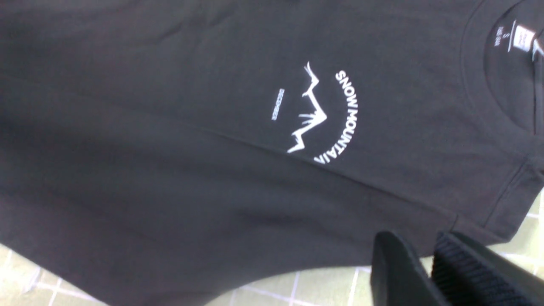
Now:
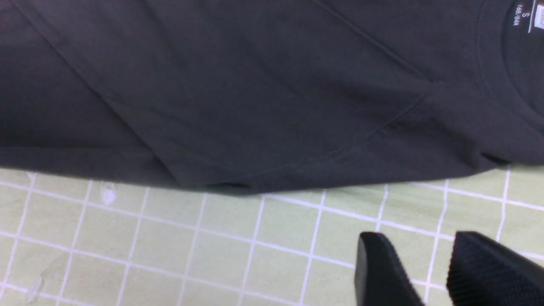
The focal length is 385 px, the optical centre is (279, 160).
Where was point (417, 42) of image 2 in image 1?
[406, 57]
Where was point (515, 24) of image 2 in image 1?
[496, 44]
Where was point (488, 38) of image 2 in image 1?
[471, 55]
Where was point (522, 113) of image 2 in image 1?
[502, 124]
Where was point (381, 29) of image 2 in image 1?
[374, 45]
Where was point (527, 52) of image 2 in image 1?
[506, 69]
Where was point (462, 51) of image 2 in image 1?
[447, 67]
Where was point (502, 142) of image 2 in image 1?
[484, 150]
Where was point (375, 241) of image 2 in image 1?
on the gripper
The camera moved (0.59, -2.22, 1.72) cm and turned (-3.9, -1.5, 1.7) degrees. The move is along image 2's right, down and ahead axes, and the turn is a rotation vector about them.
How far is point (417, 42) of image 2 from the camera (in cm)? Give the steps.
Match in image 1: (406, 57)
Lens distortion: small
Corrected for the turn = (406, 57) rotated by (3.9, 1.5, -1.7) degrees = (417, 23)
Shift in y = 23 - 42 = -19 px
Pixels from centre = 23 - 160 = -137 px
Depth = (focal length * move down - pixels from centre * move ahead) / shift = (385 * (-2.22) - (-137) * 1.72) / (-19) = (-854.7 - (-235.64)) / (-19) = -619.06 / (-19) = 32.6 cm
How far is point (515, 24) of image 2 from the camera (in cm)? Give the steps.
Match in image 1: (496, 44)
Lens distortion: small
Corrected for the turn = (496, 44) rotated by (3.9, 1.5, -1.7) degrees = (511, 6)
Shift in y = 6 - 24 = -18 px
Pixels from centre = 6 - 160 = -154 px
Depth = (focal length * move down - pixels from centre * move ahead) / shift = (385 * (-2.22) - (-154) * 1.72) / (-18) = (-854.7 - (-264.88)) / (-18) = -589.82 / (-18) = 32.8 cm
